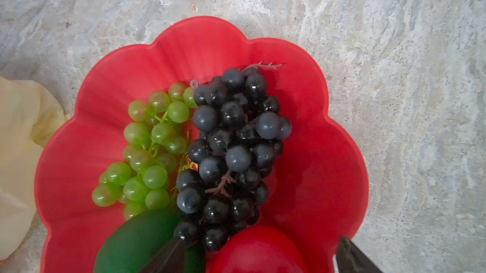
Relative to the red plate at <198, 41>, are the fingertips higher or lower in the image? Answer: Lower.
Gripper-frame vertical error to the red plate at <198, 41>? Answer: Up by 7.9 cm.
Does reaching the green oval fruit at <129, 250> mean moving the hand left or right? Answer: Left.
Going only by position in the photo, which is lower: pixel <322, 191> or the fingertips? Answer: The fingertips.
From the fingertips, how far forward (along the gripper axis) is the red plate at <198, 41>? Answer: 13.2 cm.
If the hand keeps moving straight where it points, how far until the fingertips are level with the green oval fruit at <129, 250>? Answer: 1.3 cm.
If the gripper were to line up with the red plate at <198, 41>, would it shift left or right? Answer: Left.
